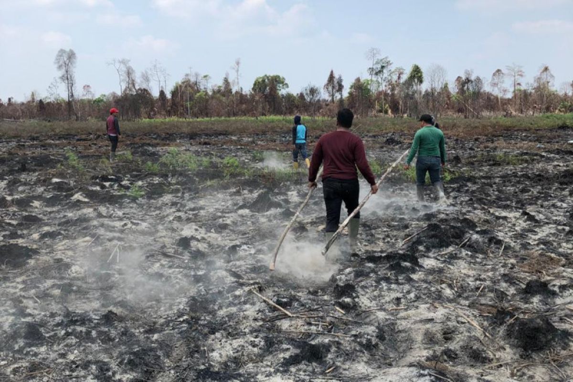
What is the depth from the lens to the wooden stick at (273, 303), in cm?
414.8
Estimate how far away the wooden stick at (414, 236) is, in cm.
612.1
